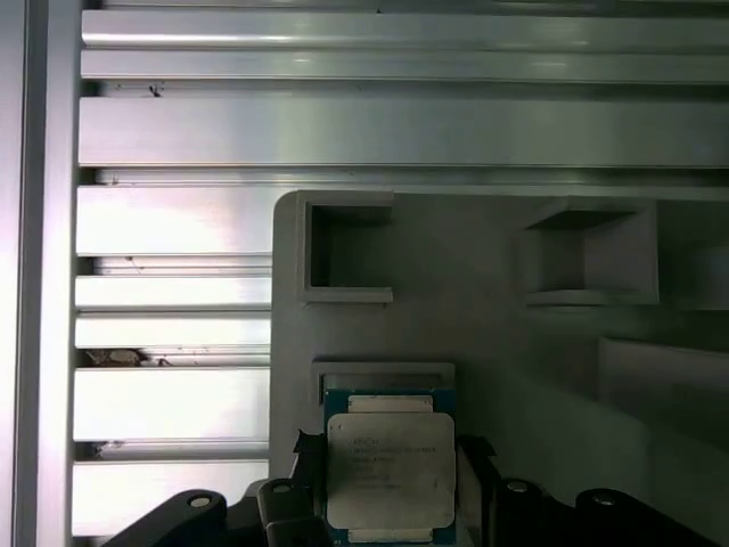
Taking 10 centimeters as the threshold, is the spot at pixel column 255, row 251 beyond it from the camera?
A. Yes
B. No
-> A
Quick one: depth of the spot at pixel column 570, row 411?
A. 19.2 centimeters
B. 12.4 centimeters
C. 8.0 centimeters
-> A
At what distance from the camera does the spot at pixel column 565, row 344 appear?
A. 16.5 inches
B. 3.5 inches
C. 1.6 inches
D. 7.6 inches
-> D
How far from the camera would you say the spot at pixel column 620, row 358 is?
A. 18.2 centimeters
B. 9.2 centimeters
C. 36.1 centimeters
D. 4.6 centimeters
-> A
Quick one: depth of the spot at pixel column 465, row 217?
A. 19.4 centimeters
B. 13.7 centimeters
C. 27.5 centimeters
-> A
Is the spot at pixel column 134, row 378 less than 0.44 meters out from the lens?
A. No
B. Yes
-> B
